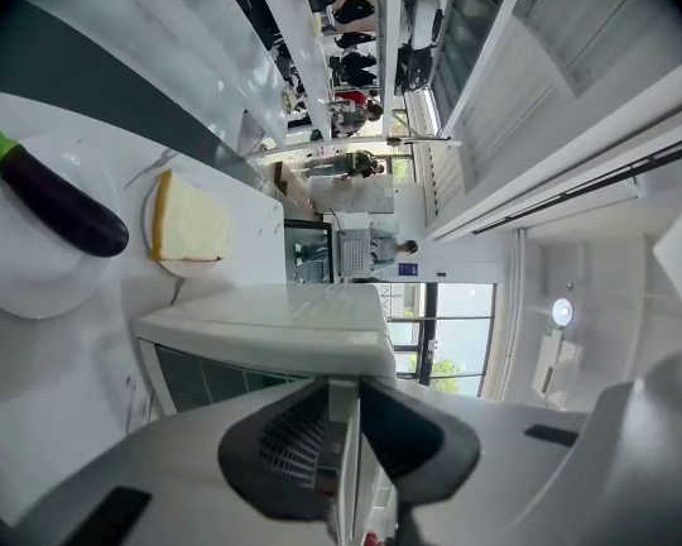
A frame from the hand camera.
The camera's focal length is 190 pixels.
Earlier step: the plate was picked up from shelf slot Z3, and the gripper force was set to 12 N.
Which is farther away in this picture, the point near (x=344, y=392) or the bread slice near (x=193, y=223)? bread slice
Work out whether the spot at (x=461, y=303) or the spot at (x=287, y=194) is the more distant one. spot at (x=461, y=303)
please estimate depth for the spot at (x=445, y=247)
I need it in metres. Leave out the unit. 4.37
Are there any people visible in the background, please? Yes, there are several people in the background.
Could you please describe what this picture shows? A wide-angle, sideways view from a gripper shows a white marbled counter with an eggplant and a slice of bread on plates, a white appliance-like box held at the gripper's black fingers, and people in a bright room behind.
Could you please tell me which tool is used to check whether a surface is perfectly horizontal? A spirit level
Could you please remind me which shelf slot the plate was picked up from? Slot Z3
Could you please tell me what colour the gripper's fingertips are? The gripper's fingertips are black.
